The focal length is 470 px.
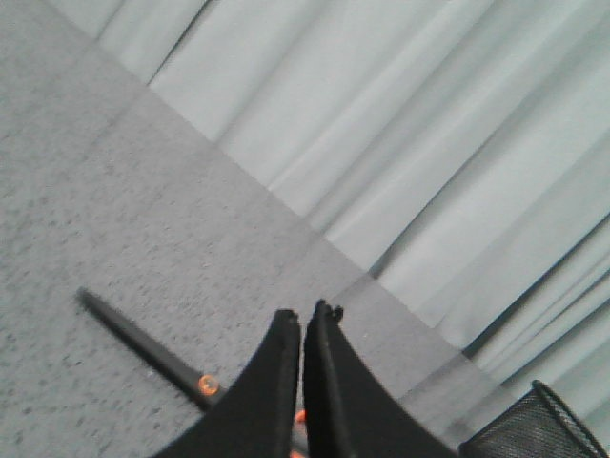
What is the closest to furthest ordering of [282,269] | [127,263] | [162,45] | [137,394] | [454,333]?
[137,394], [127,263], [282,269], [162,45], [454,333]

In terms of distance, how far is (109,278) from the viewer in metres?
0.264

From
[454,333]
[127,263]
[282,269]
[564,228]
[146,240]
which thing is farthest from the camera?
[454,333]

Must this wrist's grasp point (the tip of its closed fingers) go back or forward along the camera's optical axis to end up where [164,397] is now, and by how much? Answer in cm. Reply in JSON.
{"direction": "forward", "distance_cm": 11.4}

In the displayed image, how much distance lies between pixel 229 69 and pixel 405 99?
0.744 feet

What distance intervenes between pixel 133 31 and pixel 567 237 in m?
0.682

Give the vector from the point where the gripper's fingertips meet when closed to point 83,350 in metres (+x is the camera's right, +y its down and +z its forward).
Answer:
(-0.100, 0.030, 0.098)

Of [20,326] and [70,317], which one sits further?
[70,317]

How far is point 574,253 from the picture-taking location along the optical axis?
75.2 centimetres

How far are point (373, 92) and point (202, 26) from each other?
21.7 centimetres

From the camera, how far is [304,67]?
59.6cm

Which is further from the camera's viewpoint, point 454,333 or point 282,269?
point 454,333

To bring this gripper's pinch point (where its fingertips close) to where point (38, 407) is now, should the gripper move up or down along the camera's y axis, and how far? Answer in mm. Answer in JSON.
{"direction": "down", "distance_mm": 42}

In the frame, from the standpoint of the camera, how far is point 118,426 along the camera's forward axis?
199 millimetres

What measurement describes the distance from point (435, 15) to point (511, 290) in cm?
45.6

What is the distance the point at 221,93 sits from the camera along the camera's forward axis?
1.894 ft

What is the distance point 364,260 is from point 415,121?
0.212 metres

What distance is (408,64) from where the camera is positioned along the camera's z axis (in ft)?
1.889

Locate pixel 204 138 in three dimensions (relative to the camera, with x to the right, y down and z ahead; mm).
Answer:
(-127, -89, 589)

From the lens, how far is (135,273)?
285 millimetres

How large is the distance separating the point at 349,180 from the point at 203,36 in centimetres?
26.4

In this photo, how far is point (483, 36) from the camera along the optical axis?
597 millimetres

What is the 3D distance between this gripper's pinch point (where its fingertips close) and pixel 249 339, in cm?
21.9

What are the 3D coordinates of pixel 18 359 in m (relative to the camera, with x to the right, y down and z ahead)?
(-0.114, 0.059, 0.188)

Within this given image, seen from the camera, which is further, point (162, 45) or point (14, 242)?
point (162, 45)

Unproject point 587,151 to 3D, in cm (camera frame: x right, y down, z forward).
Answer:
(38.2, -7.9, 64.3)

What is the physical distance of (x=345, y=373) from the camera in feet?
0.274
